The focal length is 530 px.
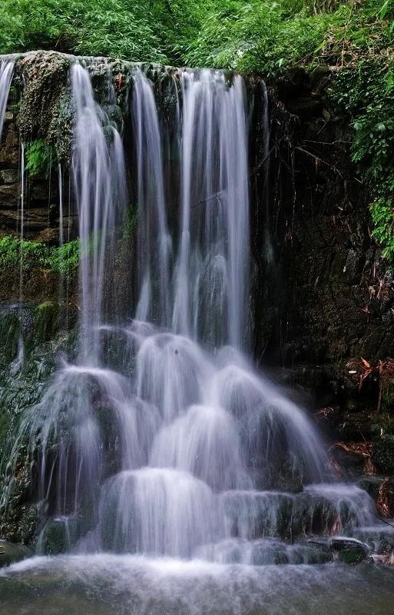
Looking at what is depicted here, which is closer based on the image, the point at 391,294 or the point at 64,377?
the point at 64,377

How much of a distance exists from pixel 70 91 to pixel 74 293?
8.81 ft

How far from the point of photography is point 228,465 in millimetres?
5496

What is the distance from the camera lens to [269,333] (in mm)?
7441

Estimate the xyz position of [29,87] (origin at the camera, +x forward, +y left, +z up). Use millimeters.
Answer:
(6828, 2160, 2839)

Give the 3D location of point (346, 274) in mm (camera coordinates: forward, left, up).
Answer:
(7777, -2201, 491)

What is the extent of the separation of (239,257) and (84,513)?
3.99 meters

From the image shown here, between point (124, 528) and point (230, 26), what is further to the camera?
point (230, 26)

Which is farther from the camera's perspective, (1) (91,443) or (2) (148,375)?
(2) (148,375)

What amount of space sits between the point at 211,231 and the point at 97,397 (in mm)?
3066

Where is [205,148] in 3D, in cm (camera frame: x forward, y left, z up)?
(746, -12, 223)

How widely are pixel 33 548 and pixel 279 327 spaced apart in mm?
4338

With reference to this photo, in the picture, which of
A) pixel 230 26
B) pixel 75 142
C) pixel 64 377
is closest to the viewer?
pixel 64 377

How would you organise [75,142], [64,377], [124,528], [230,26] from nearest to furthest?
[124,528] < [64,377] < [75,142] < [230,26]

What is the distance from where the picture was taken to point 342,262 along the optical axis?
7809mm

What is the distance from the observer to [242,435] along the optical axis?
5762mm

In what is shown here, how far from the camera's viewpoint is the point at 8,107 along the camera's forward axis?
288 inches

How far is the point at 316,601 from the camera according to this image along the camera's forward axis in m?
3.96

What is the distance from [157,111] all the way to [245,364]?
11.9ft

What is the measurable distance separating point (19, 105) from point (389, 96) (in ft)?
16.4

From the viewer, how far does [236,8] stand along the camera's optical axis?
10.1 metres

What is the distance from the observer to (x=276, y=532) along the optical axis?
4.88 m

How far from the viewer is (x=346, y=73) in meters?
7.47
